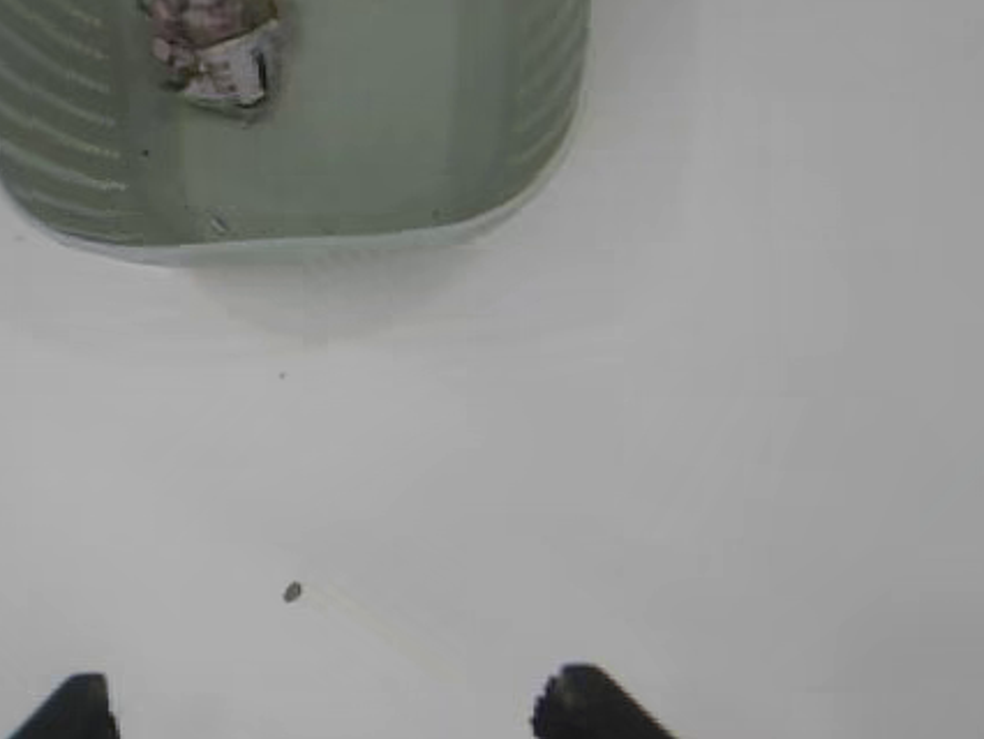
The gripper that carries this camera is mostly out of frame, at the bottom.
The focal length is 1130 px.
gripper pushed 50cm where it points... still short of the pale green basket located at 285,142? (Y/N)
N
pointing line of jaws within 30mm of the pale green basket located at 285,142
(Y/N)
Y
